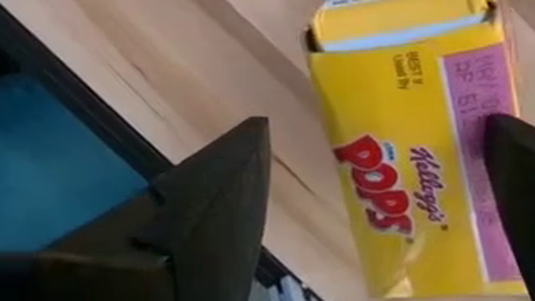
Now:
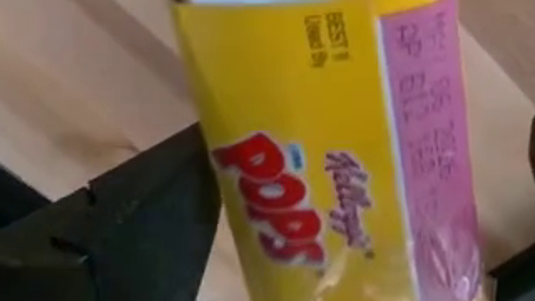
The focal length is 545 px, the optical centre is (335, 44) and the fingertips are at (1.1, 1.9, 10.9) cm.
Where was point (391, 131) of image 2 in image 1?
[454, 132]
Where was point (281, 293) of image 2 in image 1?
[382, 254]
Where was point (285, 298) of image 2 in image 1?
[385, 258]
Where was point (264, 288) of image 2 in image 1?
[370, 250]
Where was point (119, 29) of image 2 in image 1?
[268, 59]
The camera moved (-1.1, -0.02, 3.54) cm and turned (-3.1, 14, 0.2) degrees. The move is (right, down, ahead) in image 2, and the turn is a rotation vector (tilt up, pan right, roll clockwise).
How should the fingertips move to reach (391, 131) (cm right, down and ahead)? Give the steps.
Same point in image 1: (454, 132)
Lens distortion: small
With the camera's turn undone = (454, 132) rotated by (3.1, -14, -0.2) degrees = (319, 100)
Disparity in x = 319 − 391 = -72 px
Pixels from centre = 319 − 335 = -16 px
Depth = (focal length × move right − pixels from centre × move ahead) / disparity = (545 × (-1.1) − (-16) × 3.54) / (-72) = (-599.5 − (-56.64)) / (-72) = -542.86 / (-72) = 7.5 cm
Right of the camera = (x − centre x) × depth / focal length = (391 − 335) × 7.5 / 545 = 0.8 cm
Down from the camera = (y − centre y) × depth / focal length = (131 − 44) × 7.5 / 545 = 1.2 cm
From the fingertips = (right, down, depth) − fingertips = (0.8, 1.2, 7.5) − (1.1, 1.9, 10.9) = (-0.3, -0.7, -3.4) cm
Is that point where the fingertips would close? maybe
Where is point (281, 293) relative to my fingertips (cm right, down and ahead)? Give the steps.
Same point in image 1: (382, 254)
Lens distortion: small
With the camera's turn undone = (382, 254) rotated by (3.1, -14, -0.2) degrees = (249, 222)
Disparity in y = 222 − 293 = -71 px
Pixels from centre = 222 − 44 = 178 px
Depth = (focal length × move down − pixels from centre × move ahead) / disparity = (545 × (-0.02) − 178 × 3.54) / (-71) = (-10.9 − 630.12) / (-71) = -641.02 / (-71) = 9.0 cm
Right of the camera = (x − centre x) × depth / focal length = (281 − 335) × 9.0 / 545 = -0.9 cm
Down from the camera = (y − centre y) × depth / focal length = (293 − 44) × 9.0 / 545 = 4.1 cm
From the fingertips = (right, down, depth) − fingertips = (-0.9, 4.1, 9.0) − (1.1, 1.9, 10.9) = (-2.0, 2.2, -1.9) cm
Is that point where the fingertips would close? maybe
